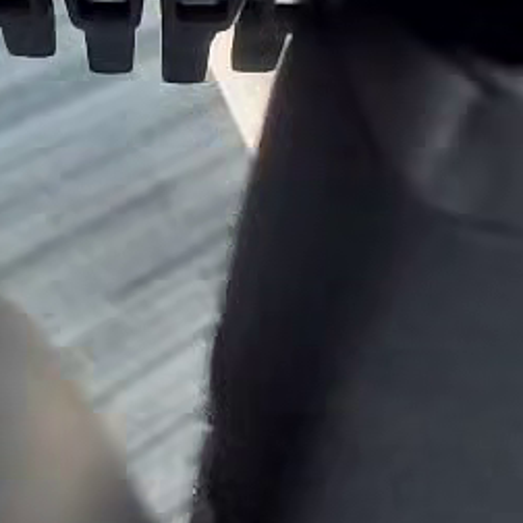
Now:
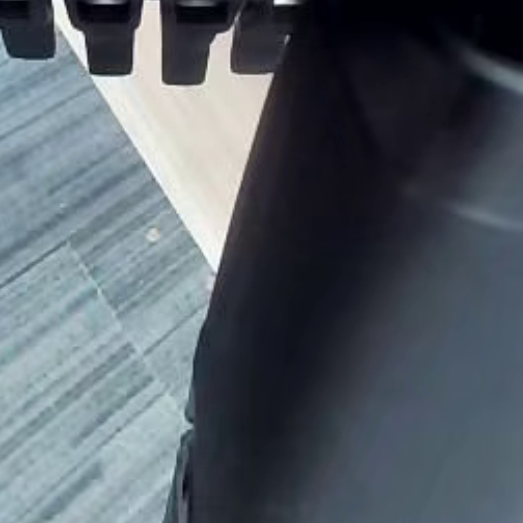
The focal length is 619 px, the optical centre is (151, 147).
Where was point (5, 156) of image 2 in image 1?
[154, 187]
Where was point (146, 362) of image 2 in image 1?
hidden
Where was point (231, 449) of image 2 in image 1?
on the gripper
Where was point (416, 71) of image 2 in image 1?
on the gripper
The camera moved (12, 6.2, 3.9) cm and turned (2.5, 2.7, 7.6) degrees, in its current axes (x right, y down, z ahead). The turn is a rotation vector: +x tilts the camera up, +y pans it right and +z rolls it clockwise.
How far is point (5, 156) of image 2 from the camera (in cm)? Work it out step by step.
In image 1: (154, 187)
Lens distortion: small
With the camera's turn undone = (154, 187) rotated by (-2.5, -2.7, -7.6) degrees = (132, 215)
Shift in x = 132 − 5 = 127 px
Pixels from centre = 132 − 151 = -19 px
Depth = (focal length × move right − pixels from centre × move ahead) ÷ shift = (619 × 12 − (-19) × 3.9) ÷ 127 = (7428 − (-74.1)) ÷ 127 = 7502.1 ÷ 127 = 59.1 cm
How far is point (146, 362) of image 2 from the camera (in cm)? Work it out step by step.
In image 1: hidden, so can't triangulate
Depth by eye ≈ 61.5 cm
